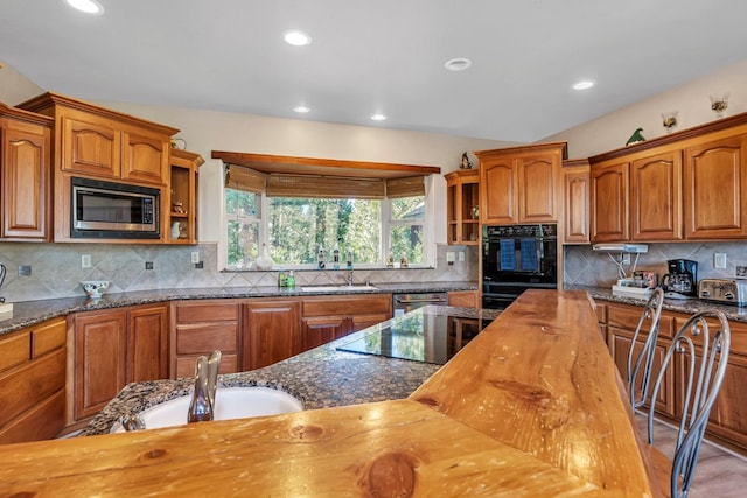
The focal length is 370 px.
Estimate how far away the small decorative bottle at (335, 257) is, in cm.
433.2
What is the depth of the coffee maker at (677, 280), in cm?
295.3
